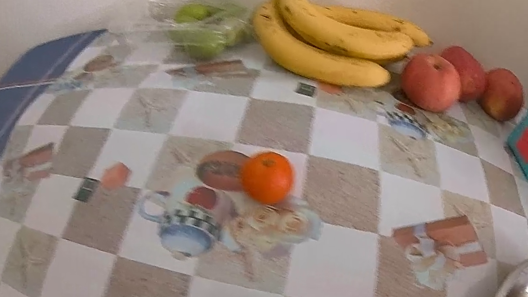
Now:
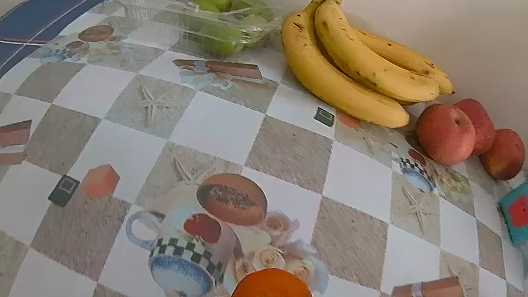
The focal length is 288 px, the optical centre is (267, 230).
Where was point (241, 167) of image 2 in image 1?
[232, 144]
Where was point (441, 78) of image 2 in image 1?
[413, 30]
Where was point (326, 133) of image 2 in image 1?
[307, 103]
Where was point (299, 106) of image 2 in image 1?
[281, 85]
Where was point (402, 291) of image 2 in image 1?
[403, 233]
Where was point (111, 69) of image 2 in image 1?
[114, 89]
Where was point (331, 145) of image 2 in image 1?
[313, 112]
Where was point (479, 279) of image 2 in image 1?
[492, 216]
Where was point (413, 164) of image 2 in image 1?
[401, 116]
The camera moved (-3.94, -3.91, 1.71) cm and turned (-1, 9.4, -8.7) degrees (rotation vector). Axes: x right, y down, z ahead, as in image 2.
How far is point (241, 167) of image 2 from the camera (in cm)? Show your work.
In image 1: (232, 144)
Lens distortion: small
Corrected for the turn = (232, 144) rotated by (1, -9.4, 8.7) degrees = (197, 128)
Disparity in x = 197 - 241 = -44 px
Pixels from centre = 197 - 267 = -70 px
Depth = (focal length * move right - pixels from centre * move ahead) / disparity = (288 * (-3.94) - (-70) * 1.71) / (-44) = (-1134.72 - (-119.7)) / (-44) = -1015.02 / (-44) = 23.1 cm
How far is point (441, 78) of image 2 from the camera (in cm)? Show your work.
In image 1: (413, 30)
Lens distortion: too large to triangulate
Estimated depth ≈ 26.4 cm
